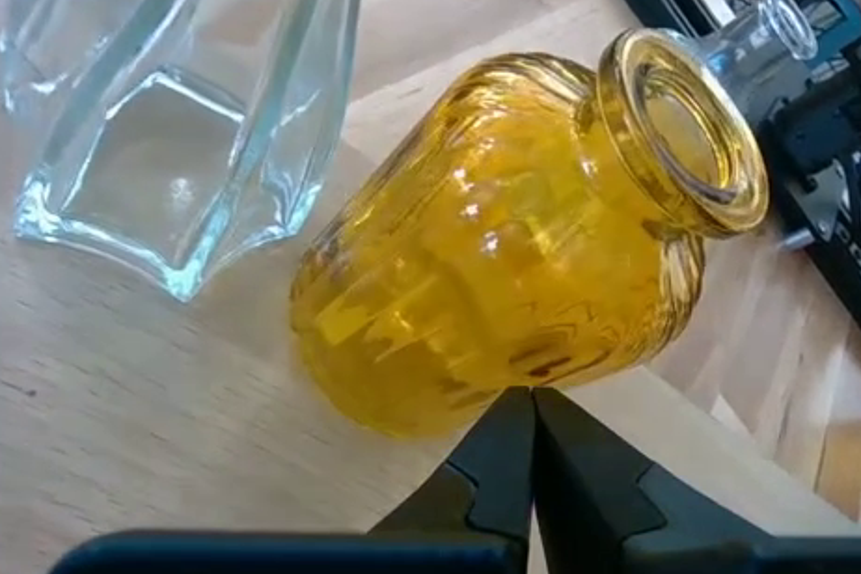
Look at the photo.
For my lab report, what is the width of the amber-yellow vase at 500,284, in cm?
Around 6.4 centimeters across.
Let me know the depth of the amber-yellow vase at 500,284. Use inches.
Approximately 4.3 inches.
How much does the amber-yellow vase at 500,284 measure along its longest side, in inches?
Approximately 4.2 inches.
